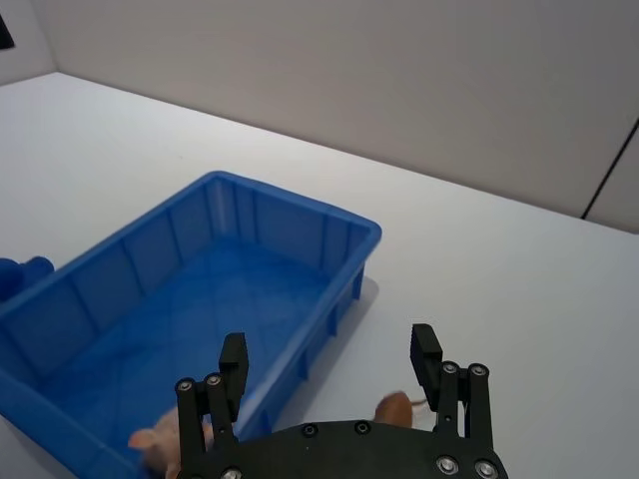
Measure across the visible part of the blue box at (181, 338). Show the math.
True size: about 25.1 cm
Endpoints: (29, 435), (368, 220)
Size in pixels = sqrt((368 - 29)^2 + (435 - 220)^2) = 401 px
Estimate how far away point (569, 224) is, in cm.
46.1
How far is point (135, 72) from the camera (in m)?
0.696
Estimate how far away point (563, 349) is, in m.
0.321
